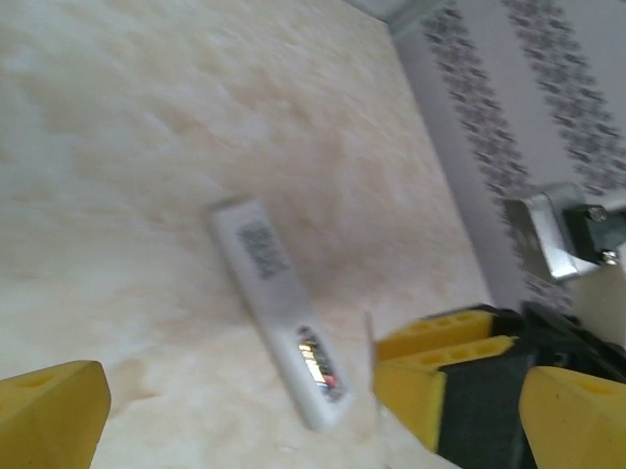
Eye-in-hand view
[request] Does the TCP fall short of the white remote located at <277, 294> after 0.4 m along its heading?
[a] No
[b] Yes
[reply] [a]
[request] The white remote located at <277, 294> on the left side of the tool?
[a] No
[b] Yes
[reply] [b]
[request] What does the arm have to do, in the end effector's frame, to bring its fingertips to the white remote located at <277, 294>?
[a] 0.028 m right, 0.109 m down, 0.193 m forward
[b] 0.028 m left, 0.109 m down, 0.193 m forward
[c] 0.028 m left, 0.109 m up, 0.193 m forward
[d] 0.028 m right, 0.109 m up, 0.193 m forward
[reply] [b]
